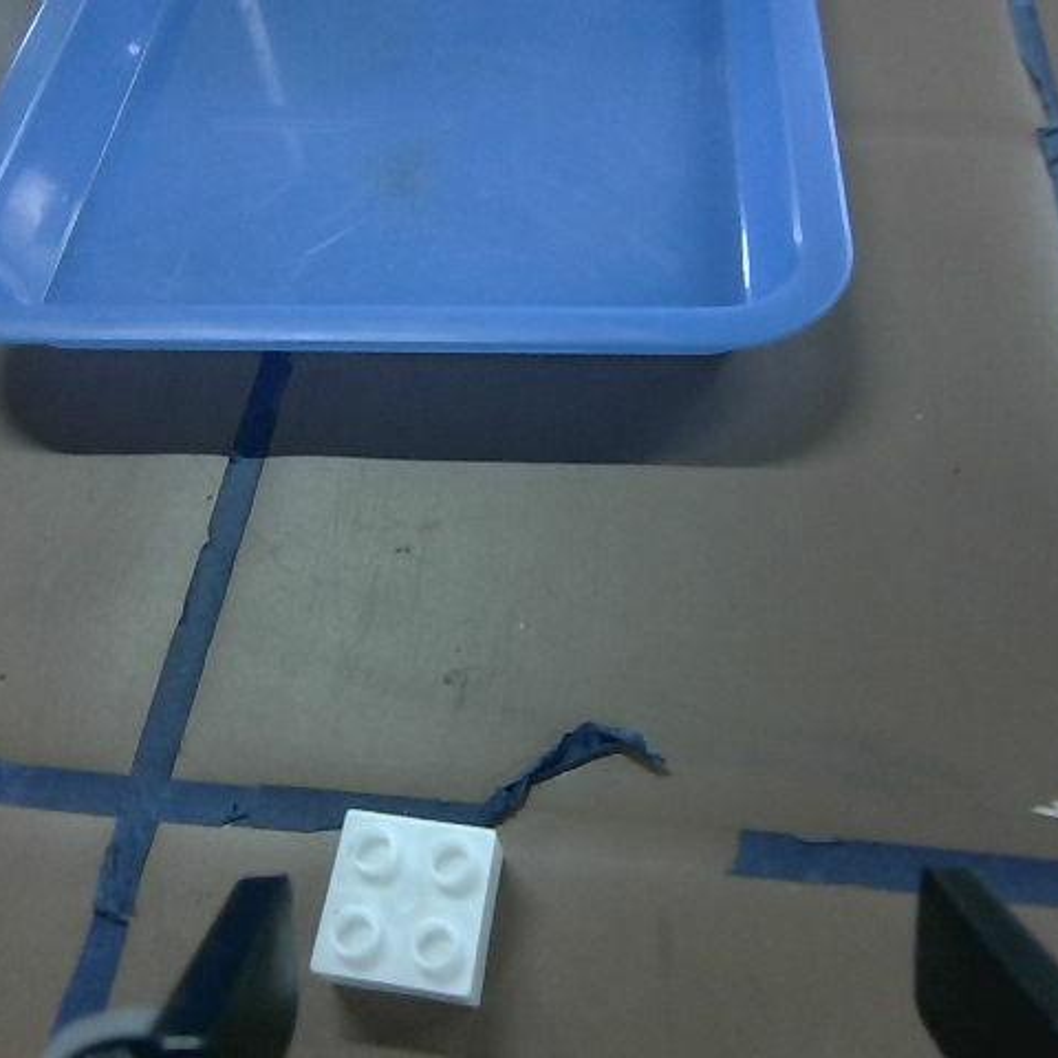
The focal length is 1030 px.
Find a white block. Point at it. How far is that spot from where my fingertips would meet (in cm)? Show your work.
Where the fingertips would meet: pixel (600, 898), depth ≈ 16.0 cm
White block: pixel (411, 904), depth ≈ 20.2 cm
Forward = object depth − fingertip depth = 20.2 − 16.0 = 4.2 cm
Right of the fingertips ≈ -3.4 cm
Down from the fingertips ≈ 1.6 cm
Distance = √(forward² + right² + down²) = √(4.2² + (-3.4)² + 1.6²) = 5.6 cm
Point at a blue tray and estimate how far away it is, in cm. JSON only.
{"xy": [195, 175], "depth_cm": 34.8}
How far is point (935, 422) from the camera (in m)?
0.279
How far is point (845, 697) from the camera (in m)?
0.239
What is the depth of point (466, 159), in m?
0.345
